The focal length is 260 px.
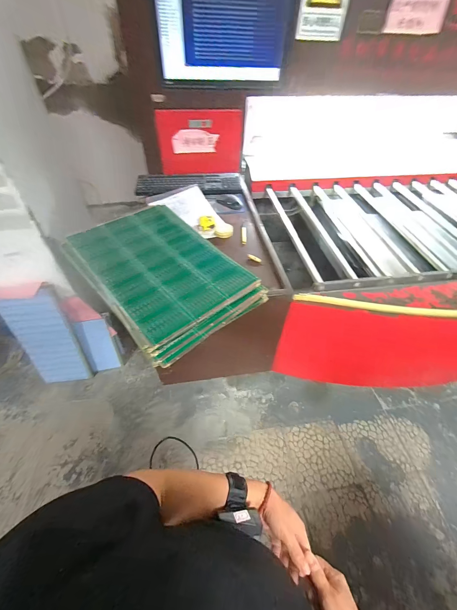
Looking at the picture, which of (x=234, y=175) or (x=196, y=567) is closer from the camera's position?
(x=196, y=567)

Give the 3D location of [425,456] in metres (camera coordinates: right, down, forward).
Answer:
(1.005, 0.770, 1.336)

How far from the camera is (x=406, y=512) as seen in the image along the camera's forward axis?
3.883 ft

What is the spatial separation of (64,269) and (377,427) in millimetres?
1763

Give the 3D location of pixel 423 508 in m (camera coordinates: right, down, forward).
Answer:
(0.885, 0.923, 1.190)

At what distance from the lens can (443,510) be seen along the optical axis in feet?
3.882

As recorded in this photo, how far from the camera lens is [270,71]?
970 mm

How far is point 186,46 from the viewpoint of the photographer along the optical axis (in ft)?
2.898

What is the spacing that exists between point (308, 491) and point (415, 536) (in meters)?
0.470

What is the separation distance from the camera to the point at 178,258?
29.24 inches

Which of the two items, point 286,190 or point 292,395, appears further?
point 292,395

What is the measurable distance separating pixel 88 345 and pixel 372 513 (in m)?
1.565

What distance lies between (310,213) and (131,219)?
0.676 meters

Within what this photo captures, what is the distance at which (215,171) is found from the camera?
3.831ft

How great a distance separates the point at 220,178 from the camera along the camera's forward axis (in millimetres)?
1119

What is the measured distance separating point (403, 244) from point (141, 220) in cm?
96.1

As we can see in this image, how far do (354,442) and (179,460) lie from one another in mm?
903

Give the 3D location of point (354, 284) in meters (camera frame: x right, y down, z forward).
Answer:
(0.379, -0.062, 0.789)

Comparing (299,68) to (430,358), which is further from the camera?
(430,358)

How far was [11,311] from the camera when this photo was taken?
3.923 ft

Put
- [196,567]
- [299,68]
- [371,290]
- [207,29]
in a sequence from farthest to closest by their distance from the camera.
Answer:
[299,68] → [207,29] → [371,290] → [196,567]

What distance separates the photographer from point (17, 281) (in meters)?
1.138

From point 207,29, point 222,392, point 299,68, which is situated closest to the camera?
point 207,29
